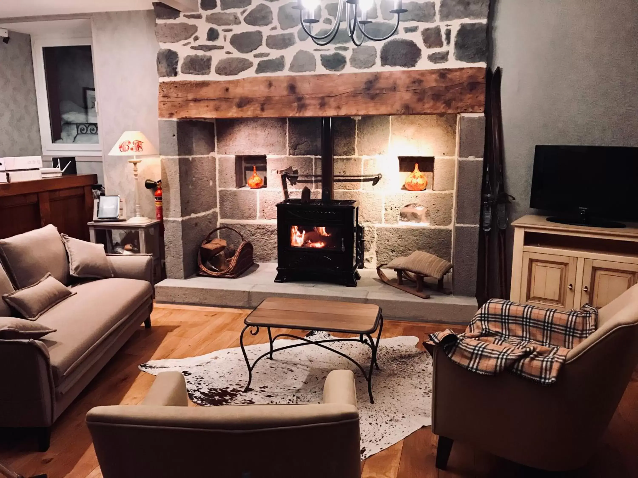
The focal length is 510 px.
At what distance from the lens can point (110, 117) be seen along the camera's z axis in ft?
15.8

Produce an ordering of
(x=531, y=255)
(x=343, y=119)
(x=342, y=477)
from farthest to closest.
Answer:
(x=343, y=119) → (x=531, y=255) → (x=342, y=477)

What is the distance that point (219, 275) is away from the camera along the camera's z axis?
454cm

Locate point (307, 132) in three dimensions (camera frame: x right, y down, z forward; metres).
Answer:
(-0.10, -0.98, 4.71)

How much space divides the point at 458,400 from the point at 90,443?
5.65 feet

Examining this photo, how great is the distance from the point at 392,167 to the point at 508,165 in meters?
0.97

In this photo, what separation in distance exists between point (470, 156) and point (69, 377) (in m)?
3.05

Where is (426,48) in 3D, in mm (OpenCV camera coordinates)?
(796, -1418, 3793)

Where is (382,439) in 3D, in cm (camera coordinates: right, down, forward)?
(31, 96, 245)

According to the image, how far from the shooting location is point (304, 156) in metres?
4.74

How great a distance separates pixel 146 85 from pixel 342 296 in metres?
2.66

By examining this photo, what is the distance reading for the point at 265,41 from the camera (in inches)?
160

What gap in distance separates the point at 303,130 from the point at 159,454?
382cm

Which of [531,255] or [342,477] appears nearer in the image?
[342,477]

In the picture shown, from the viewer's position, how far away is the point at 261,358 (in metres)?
3.25

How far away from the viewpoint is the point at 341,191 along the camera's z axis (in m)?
4.70

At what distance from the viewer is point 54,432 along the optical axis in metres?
2.53

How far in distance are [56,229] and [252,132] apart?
194 cm

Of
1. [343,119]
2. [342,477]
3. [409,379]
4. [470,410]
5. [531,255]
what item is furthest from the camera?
[343,119]

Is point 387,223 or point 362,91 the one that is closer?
point 362,91

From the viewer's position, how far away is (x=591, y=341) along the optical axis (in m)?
1.83

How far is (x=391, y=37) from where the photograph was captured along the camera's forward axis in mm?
3869

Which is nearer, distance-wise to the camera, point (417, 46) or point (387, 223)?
point (417, 46)
